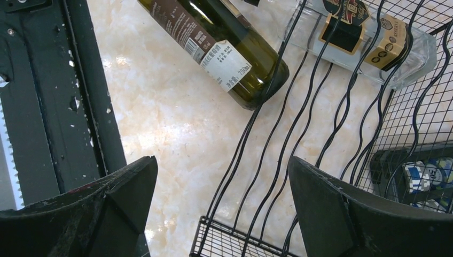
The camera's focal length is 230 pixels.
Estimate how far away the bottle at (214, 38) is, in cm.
24.4
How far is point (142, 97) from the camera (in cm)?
35.3
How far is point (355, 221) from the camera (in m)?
0.072
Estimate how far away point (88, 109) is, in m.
0.353
